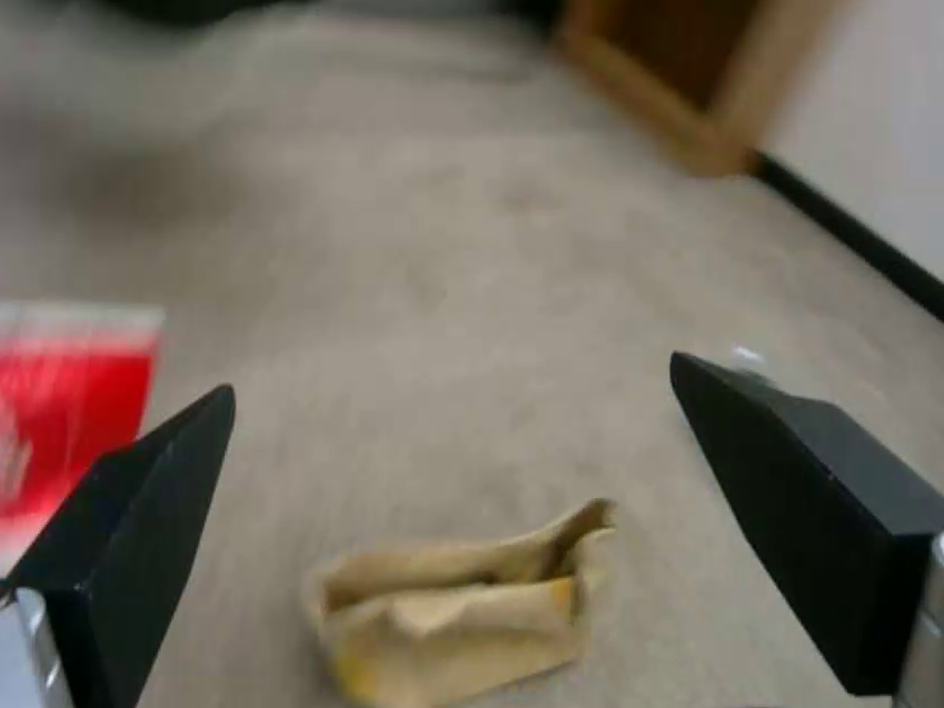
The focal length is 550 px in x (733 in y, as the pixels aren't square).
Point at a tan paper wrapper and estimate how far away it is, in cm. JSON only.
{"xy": [457, 619], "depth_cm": 28.9}
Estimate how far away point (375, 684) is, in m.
0.276
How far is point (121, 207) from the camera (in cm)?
50.2
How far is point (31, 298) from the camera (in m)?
0.399
